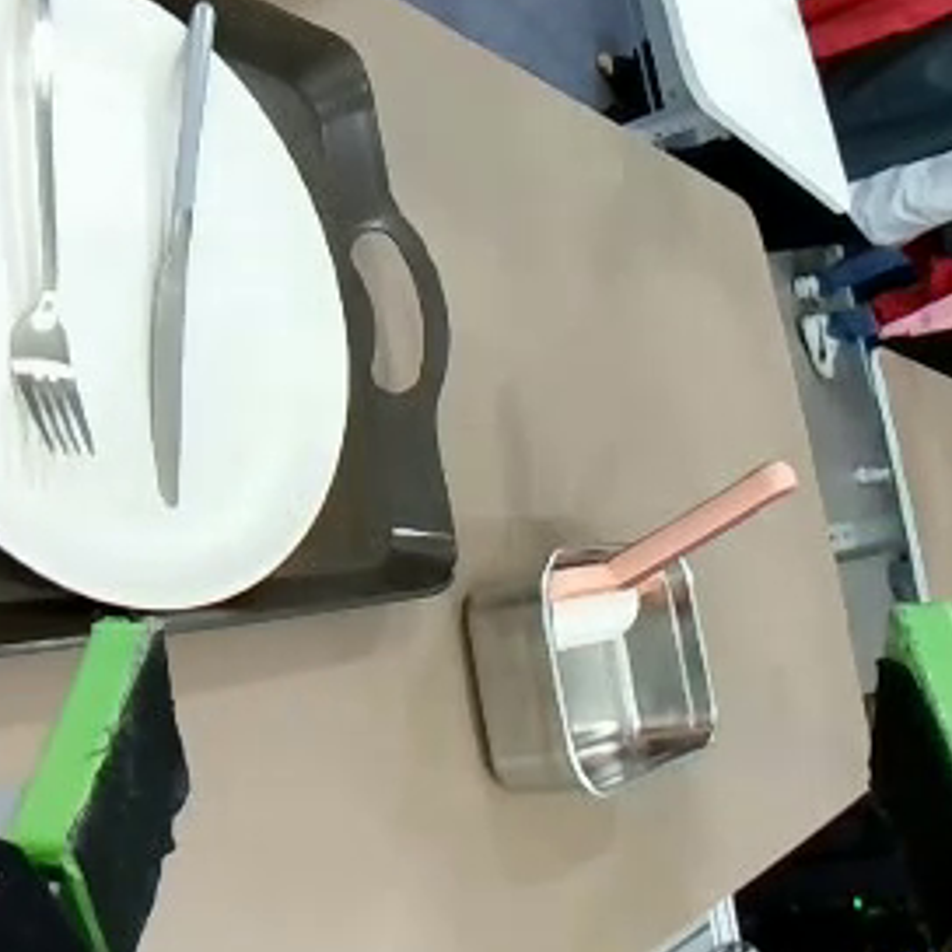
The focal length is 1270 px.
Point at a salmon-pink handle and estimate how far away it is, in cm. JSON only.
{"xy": [757, 491], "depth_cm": 61.7}
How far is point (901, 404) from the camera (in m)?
2.118
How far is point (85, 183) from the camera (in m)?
0.477
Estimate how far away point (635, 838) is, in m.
0.715
